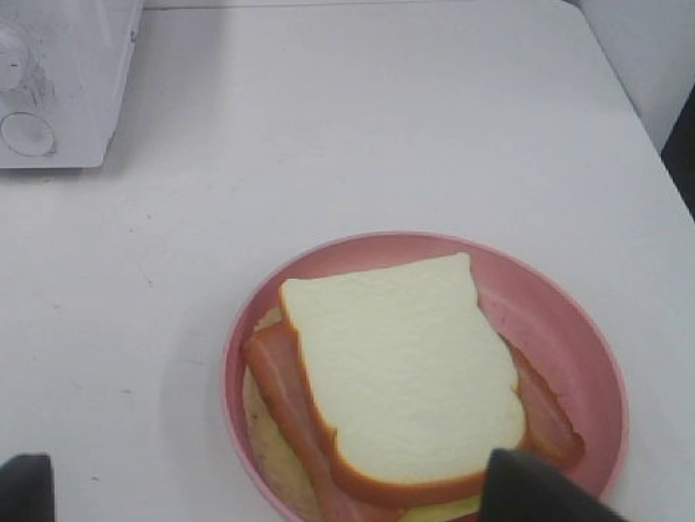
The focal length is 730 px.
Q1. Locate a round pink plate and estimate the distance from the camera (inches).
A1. (576, 342), 16.2 inches

